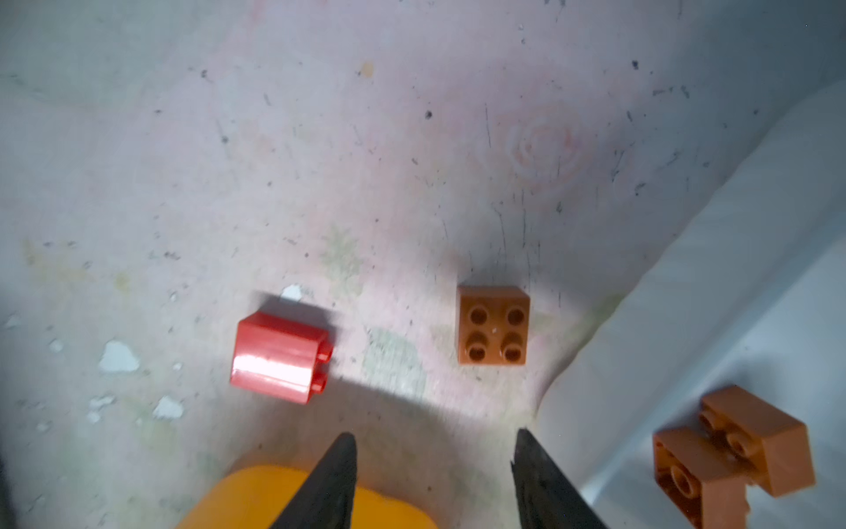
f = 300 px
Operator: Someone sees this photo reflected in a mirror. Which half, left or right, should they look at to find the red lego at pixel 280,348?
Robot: right
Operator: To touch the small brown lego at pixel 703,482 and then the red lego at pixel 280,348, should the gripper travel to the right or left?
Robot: left
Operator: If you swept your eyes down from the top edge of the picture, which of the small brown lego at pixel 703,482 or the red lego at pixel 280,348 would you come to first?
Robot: the red lego
